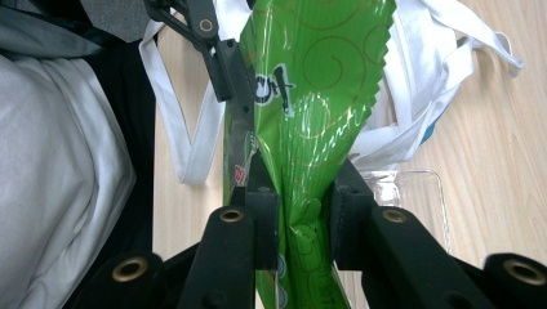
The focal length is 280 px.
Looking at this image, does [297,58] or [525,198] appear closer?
[297,58]

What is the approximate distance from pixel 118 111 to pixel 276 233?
0.414 meters

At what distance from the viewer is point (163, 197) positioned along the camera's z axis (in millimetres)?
321

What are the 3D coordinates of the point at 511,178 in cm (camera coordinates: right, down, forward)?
(27.6, 2.7, 32.0)

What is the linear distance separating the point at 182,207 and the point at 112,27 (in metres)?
1.135

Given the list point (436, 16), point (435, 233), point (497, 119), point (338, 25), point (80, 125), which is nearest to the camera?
point (338, 25)

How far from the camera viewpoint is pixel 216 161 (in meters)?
0.328

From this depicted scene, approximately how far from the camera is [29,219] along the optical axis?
28.8 centimetres

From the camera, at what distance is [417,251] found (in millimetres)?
60

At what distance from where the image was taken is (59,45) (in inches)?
14.99

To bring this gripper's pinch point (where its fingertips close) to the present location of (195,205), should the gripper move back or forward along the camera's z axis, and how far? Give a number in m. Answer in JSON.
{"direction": "forward", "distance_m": 0.206}

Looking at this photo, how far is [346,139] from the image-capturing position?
0.080m

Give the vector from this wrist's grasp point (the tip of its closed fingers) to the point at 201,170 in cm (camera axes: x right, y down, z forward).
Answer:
(-8.1, 0.7, 17.2)

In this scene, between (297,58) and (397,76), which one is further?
(397,76)

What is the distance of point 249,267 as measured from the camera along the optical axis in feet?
0.182

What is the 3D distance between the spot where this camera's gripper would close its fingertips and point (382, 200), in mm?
238

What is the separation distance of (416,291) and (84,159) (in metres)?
0.397

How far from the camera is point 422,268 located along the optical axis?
55mm

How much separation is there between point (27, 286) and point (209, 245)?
0.394 metres

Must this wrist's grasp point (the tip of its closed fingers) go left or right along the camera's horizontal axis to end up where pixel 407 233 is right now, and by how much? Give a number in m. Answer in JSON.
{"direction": "right", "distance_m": 0.023}

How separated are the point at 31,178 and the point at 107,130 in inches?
4.24

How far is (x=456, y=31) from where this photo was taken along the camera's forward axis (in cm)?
27.3

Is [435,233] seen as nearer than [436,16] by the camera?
No

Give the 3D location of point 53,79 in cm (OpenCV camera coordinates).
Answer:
(-28.3, -9.9, 35.9)

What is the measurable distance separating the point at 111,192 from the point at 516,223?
0.488 meters

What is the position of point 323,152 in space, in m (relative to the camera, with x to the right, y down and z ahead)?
(0.015, -0.001, 0.080)

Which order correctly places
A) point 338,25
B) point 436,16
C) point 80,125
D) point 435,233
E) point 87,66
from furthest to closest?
point 87,66 → point 80,125 → point 435,233 → point 436,16 → point 338,25
